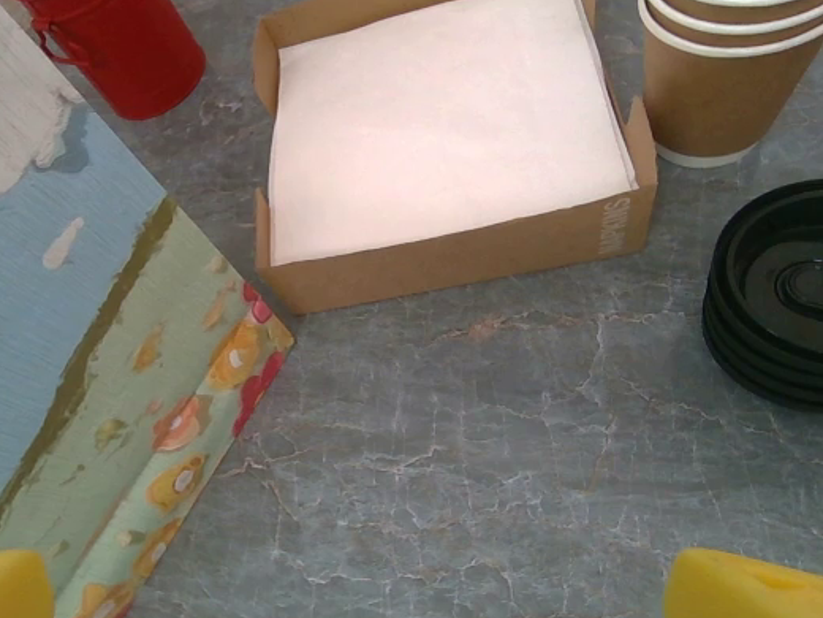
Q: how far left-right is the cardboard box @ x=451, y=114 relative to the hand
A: Right by 58 millimetres
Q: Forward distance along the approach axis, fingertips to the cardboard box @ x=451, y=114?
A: About 329 millimetres
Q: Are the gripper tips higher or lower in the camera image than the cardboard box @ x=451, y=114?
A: Lower
